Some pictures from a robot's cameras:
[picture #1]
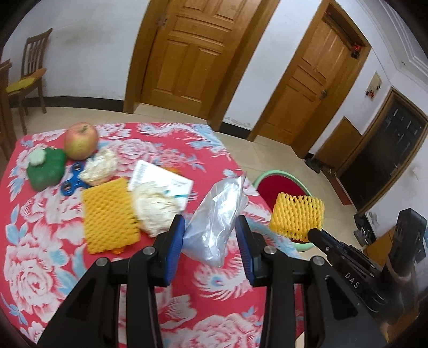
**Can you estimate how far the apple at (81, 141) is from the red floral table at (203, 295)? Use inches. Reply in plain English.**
Looks like 11.6 in.

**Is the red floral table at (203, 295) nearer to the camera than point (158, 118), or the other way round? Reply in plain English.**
The red floral table at (203, 295) is the nearer one.

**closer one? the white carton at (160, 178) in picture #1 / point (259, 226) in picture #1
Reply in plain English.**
I'd say the white carton at (160, 178) in picture #1.

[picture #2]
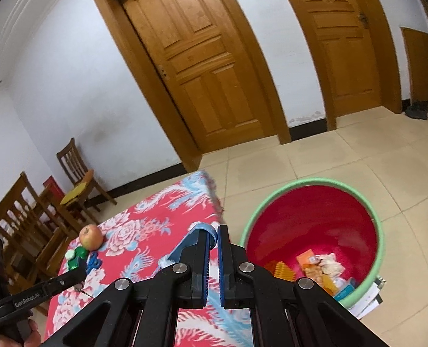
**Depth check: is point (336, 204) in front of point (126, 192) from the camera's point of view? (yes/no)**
Yes

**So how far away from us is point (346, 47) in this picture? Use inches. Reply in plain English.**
42.0 in or so.

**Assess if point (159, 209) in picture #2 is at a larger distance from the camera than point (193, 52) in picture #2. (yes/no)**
No

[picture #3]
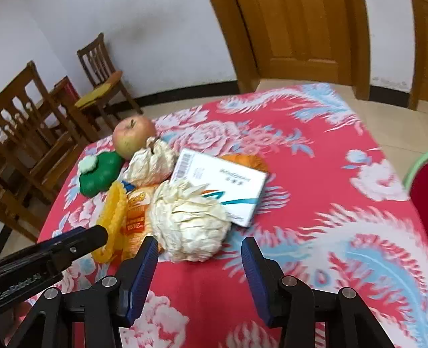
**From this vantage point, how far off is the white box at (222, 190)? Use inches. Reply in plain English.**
7.2 in, roughly.

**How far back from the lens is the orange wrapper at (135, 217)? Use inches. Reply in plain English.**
The orange wrapper at (135, 217) sits about 8.2 in away.

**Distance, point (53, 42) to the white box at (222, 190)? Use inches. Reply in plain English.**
The distance is about 108.3 in.

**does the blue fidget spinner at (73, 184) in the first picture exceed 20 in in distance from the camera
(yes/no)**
No

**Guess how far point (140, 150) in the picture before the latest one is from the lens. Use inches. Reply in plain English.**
66.5 in, roughly.

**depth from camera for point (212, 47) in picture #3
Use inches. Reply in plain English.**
The depth is 50.7 in.

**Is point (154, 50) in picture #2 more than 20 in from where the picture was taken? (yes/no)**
Yes

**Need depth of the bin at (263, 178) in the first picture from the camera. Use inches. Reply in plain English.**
17.1 in.

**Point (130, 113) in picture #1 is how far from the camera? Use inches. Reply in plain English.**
It's about 54.0 in away.

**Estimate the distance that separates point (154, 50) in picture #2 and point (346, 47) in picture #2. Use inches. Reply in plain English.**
Straight line: 68.4 in.

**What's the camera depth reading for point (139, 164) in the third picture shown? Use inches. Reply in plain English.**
I'd say 9.2 in.

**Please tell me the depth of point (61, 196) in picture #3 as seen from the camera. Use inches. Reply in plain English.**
13.5 in, roughly.

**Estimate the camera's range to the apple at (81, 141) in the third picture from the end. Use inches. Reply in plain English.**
It's about 8.0 in away.

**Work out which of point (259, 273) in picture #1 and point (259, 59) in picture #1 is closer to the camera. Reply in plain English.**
Point (259, 273) in picture #1 is closest.

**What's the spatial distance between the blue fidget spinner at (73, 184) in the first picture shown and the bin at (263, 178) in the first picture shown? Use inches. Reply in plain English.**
About 17.1 in, straight-line.

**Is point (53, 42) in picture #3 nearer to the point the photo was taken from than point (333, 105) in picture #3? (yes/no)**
No

